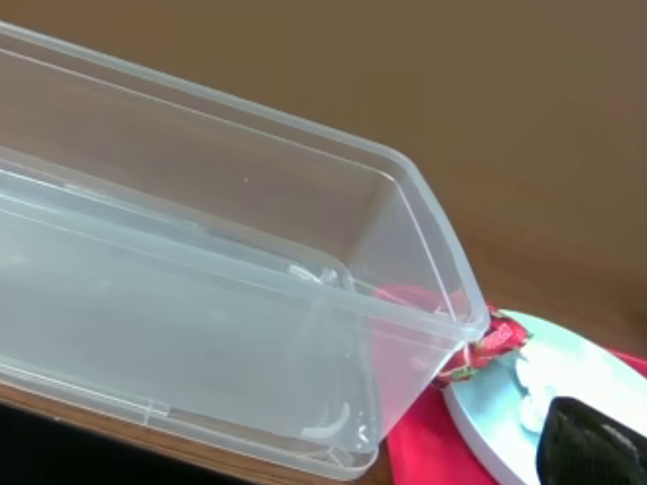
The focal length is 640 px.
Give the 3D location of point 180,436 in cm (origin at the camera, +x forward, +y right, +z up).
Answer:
(30.1, -6.8, -9.1)

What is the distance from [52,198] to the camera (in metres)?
0.408

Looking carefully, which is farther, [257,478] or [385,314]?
[257,478]

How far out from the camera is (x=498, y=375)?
0.436 metres

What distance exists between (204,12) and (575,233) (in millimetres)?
433

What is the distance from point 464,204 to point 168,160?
0.352 metres

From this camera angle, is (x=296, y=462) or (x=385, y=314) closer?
(x=385, y=314)

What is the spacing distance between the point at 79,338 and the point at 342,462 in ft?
0.465

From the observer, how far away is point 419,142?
63.1 cm

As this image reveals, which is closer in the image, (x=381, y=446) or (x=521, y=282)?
(x=381, y=446)

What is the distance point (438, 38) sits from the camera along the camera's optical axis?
1.897 ft

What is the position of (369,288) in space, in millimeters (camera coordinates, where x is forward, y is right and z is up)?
(408, 27, -28)

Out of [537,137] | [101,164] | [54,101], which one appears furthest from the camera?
[537,137]

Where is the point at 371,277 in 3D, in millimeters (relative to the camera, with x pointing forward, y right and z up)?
(414, 29, -21)

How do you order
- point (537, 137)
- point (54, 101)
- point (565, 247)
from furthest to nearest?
point (565, 247) → point (537, 137) → point (54, 101)

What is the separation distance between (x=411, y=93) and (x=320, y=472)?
38.8cm

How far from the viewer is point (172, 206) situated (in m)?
0.438

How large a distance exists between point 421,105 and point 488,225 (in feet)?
0.477

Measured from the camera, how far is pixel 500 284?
570mm

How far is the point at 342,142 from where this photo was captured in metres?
0.410

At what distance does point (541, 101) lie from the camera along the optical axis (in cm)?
61.6

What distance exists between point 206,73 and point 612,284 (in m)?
0.442

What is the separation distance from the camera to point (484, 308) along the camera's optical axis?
0.946 ft
